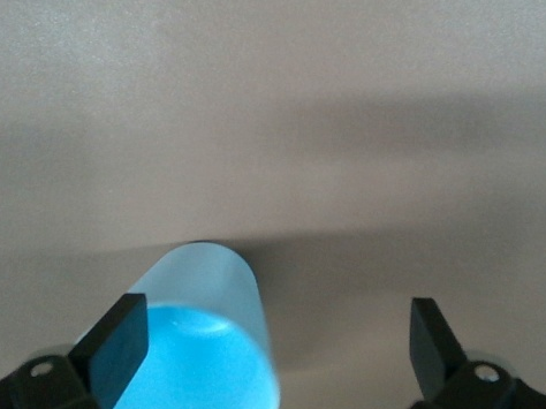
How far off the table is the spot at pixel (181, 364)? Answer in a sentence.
It's 2.1 in up.
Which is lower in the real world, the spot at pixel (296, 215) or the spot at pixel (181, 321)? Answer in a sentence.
It's the spot at pixel (296, 215).
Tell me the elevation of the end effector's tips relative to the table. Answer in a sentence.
The drop is 2.9 in.
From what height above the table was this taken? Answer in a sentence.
It's 8.9 in up.
